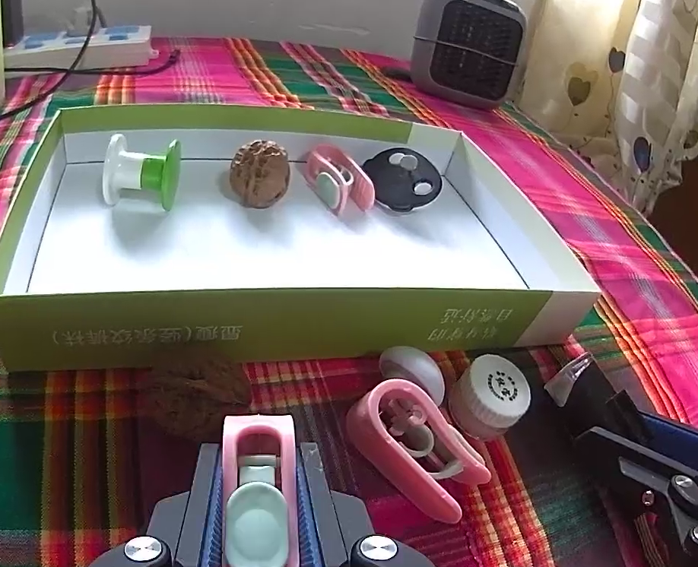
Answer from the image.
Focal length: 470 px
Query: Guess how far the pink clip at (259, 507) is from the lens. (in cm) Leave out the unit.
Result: 9.8
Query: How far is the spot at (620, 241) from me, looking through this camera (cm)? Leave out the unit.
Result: 34.3
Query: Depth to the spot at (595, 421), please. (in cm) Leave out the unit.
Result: 15.4
